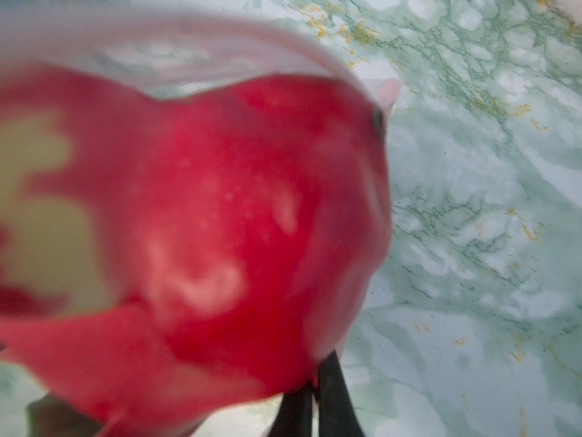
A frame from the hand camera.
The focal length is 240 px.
Pixel 527,284 sits 6.5 in from the camera.
The scene depth at pixel 539,377 is 6.1 in.
From the lens, pixel 569,416 is about 6.0 in away.
The distance between the lens and pixel 430,375 is 6.3 in.
Depth comparison of pixel 426,290 and pixel 432,58: the farther is pixel 432,58.
The estimated depth of pixel 362,408 from the camera is 6.2 in.
